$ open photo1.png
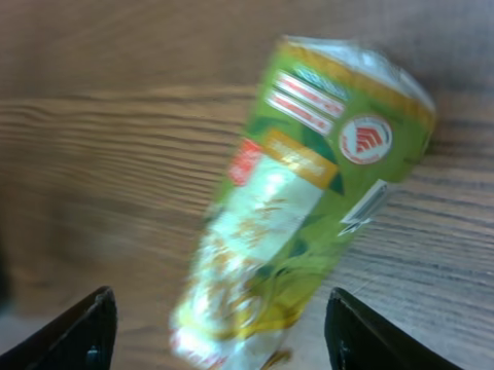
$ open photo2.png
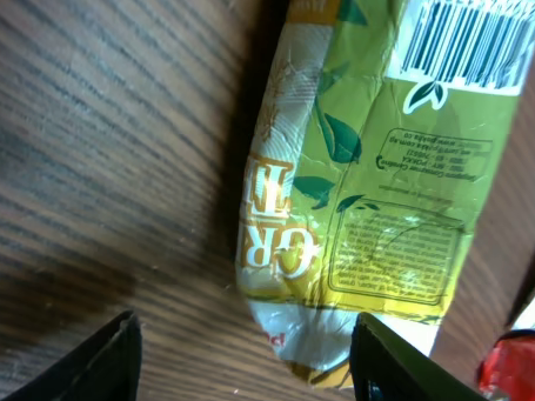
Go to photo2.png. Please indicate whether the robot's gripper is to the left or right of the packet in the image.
left
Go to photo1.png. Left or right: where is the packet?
right
